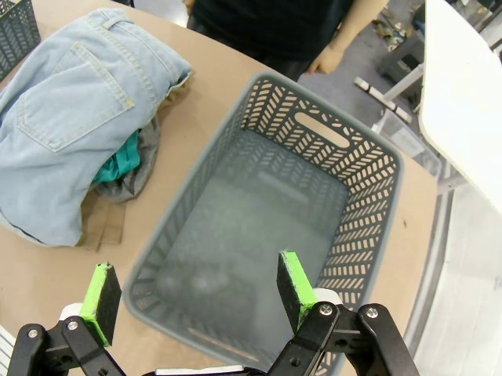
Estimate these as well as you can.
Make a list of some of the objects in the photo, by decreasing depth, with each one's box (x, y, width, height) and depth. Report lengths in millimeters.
- clear plastic bin: [373, 110, 69, 69]; 1623 mm
- white table: [419, 0, 83, 212]; 642 mm
- gray plastic basket: [124, 73, 277, 297]; 424 mm
- gray cloth: [96, 118, 64, 85]; 347 mm
- teal cloth: [93, 131, 47, 52]; 325 mm
- light blue jeans: [0, 9, 191, 237]; 267 mm

